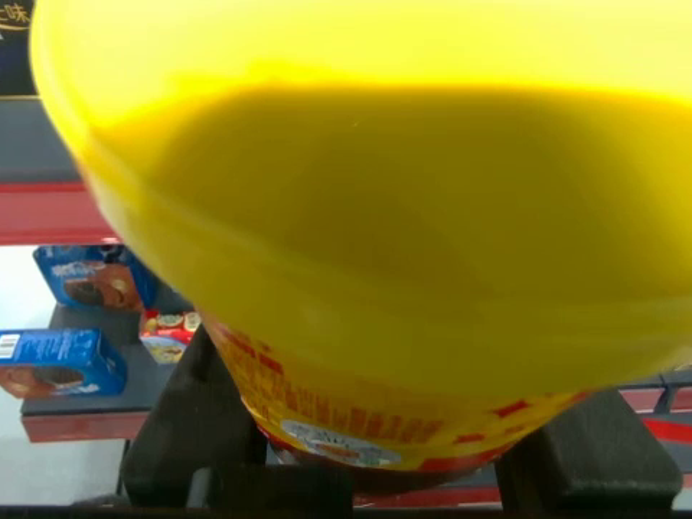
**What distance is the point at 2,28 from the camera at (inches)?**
10.9 inches

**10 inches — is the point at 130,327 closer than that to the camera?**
Nope

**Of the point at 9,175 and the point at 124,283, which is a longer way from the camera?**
The point at 124,283

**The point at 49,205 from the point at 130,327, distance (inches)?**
16.5 inches

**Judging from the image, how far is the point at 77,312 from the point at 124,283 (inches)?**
4.0 inches

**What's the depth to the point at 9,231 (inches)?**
10.8 inches

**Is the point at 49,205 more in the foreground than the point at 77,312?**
Yep

